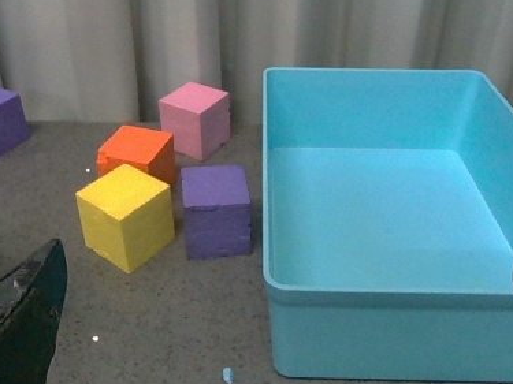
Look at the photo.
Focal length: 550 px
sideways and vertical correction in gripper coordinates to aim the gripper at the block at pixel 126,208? left 0.099 m; down 0.212 m
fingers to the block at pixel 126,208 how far ~0.368 m
